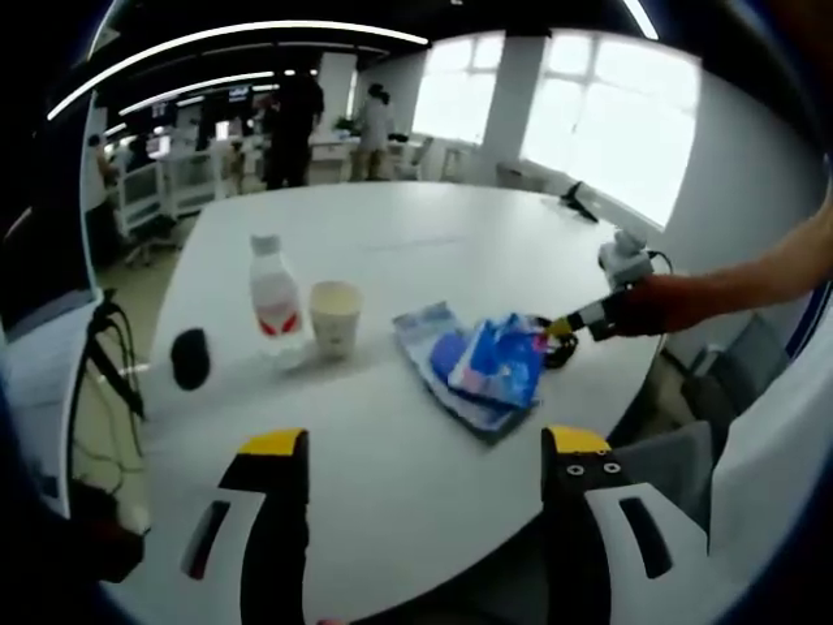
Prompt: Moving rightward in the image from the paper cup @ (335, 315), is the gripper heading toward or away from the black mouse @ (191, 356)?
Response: away from

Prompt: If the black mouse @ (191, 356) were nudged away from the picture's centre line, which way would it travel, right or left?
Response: left

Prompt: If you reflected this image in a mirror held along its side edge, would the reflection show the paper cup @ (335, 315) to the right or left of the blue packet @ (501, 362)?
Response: right

